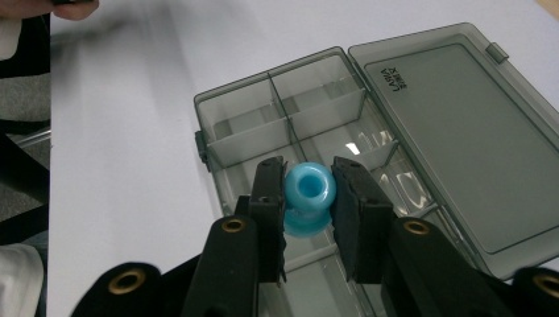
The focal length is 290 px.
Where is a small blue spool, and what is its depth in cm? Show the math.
Pixel: (309, 178)
Edge pixels: (308, 236), (311, 163)
Size in pixels = sqrt((311 - 308)**2 + (236 - 163)**2) = 73 px
Actual size ~ 2.5 cm
Depth = focal length * actual size / size in pixels = 290 * 2.5 / 73 = 9.9 cm
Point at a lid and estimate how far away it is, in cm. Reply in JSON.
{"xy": [472, 119], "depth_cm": 24.3}
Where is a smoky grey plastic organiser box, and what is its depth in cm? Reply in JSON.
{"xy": [418, 106], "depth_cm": 24.8}
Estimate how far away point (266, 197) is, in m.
0.078
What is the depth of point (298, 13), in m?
0.322
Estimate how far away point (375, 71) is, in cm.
25.5
